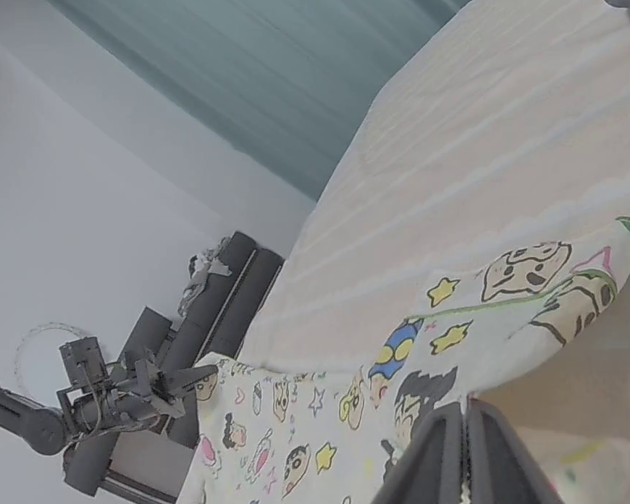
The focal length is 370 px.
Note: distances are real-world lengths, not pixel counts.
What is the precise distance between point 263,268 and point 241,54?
1.19 meters

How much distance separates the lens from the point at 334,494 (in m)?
0.23

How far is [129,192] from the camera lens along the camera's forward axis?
2279mm

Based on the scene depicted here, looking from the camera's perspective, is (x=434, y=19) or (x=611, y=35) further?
(x=434, y=19)

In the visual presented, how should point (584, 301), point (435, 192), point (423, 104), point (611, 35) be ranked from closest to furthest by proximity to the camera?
point (584, 301) → point (611, 35) → point (435, 192) → point (423, 104)

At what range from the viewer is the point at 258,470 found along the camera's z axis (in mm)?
368

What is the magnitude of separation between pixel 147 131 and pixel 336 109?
119.5cm

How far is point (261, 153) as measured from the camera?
2.45m

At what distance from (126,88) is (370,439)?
2.62m

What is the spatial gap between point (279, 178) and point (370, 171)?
2009 millimetres

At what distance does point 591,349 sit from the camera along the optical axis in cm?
11.6

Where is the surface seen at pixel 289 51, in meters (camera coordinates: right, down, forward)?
(-0.172, -0.945, 1.704)

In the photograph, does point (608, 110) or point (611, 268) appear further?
point (608, 110)

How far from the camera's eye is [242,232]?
2383mm

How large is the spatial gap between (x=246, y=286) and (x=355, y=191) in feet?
5.59

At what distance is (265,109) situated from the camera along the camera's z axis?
2.11 meters

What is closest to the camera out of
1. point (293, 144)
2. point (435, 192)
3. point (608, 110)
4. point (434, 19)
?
point (608, 110)

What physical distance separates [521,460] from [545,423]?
0.267 ft

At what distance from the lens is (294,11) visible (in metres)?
1.51

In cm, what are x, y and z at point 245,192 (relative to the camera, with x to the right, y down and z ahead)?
(-44.3, -36.1, 243.6)

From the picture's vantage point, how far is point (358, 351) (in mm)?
306

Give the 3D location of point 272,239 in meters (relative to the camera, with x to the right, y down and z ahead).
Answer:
(-0.267, -0.076, 2.444)

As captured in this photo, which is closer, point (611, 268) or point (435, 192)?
point (611, 268)
